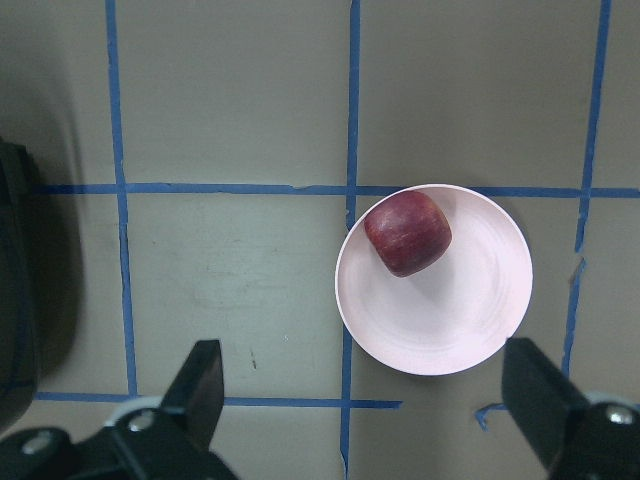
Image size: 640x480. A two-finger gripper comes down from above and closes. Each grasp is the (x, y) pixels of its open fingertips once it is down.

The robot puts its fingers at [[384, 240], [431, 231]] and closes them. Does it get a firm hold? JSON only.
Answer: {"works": false, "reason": "too_narrow"}

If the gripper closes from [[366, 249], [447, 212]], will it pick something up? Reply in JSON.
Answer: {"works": true}

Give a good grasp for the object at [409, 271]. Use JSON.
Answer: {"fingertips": [[366, 256], [449, 204]]}

